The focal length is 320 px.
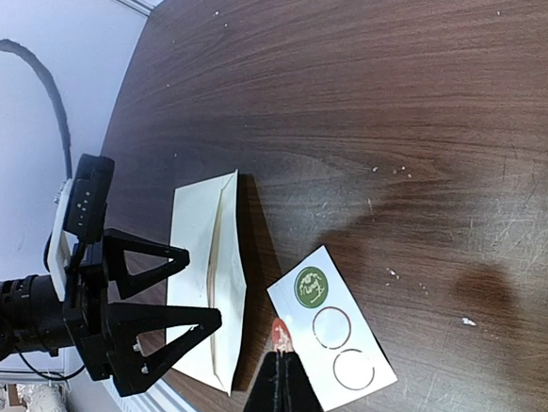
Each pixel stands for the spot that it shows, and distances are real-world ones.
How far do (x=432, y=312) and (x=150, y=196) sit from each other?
0.393 metres

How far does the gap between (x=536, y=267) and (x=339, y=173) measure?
0.519 feet

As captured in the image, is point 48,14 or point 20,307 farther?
point 48,14

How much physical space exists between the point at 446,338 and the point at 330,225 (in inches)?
4.71

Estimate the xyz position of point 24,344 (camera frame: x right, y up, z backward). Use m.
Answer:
(-0.179, -0.101, -0.167)

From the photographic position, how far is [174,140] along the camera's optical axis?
1.393 feet

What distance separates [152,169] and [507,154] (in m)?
0.439

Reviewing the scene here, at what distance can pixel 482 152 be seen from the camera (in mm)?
174

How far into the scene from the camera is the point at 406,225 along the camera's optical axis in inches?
7.94

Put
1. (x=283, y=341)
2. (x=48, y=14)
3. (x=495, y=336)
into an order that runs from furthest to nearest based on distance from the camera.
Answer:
1. (x=48, y=14)
2. (x=283, y=341)
3. (x=495, y=336)

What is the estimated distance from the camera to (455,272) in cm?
17.4

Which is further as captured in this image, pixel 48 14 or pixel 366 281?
pixel 48 14

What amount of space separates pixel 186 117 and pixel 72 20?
1.801 feet

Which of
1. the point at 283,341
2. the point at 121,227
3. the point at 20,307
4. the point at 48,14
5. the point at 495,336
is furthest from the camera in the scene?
the point at 48,14

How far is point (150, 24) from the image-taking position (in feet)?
2.146

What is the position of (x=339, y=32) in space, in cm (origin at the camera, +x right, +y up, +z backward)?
(6.2, 16.4, -26.8)

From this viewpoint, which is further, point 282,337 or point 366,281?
point 282,337

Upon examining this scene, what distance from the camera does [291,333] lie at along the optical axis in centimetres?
24.5

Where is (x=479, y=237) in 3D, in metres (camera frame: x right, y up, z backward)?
(0.126, -0.020, -0.168)

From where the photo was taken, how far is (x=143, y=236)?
1.421 feet

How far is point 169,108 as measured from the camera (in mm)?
456

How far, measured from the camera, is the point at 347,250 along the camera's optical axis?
0.228 meters

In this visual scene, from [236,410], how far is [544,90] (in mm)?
366
